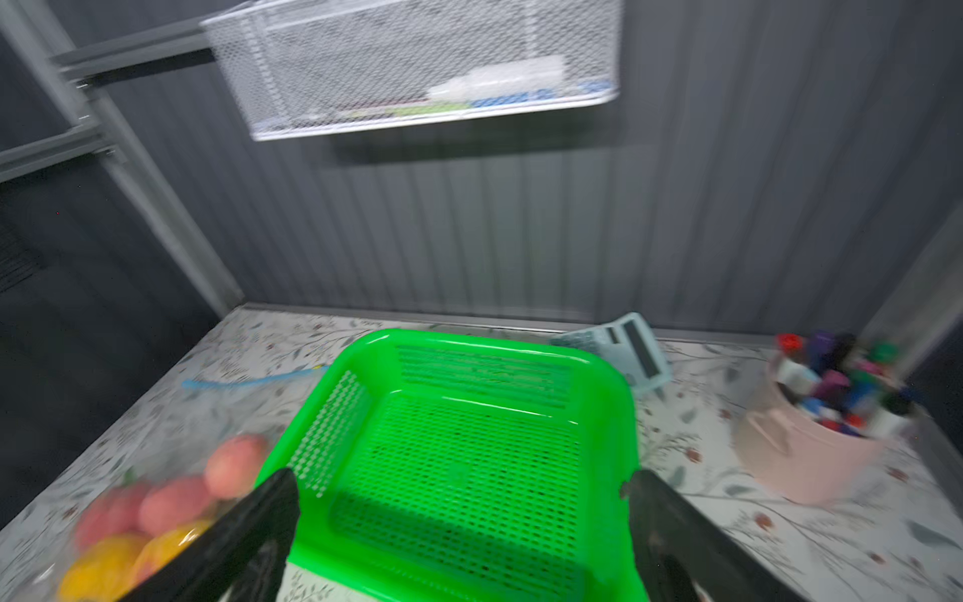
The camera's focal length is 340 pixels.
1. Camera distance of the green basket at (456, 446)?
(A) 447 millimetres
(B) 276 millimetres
A
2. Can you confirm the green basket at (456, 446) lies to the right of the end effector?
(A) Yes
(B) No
B
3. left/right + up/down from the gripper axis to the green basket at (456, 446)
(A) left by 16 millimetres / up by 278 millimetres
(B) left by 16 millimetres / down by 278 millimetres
B
